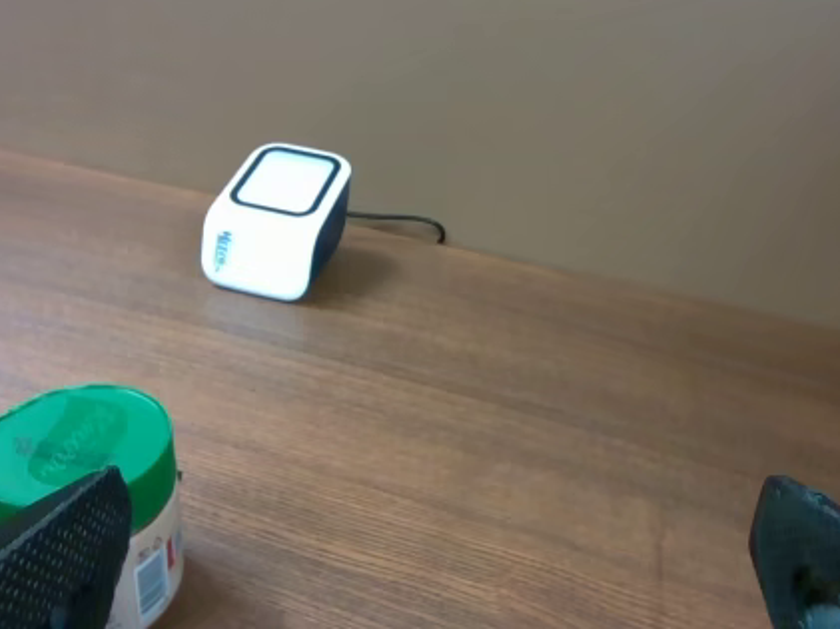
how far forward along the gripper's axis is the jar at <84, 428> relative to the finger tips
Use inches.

About 4.7 in.

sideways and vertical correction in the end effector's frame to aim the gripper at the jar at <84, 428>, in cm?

Left 13.2 cm, down 8.1 cm.

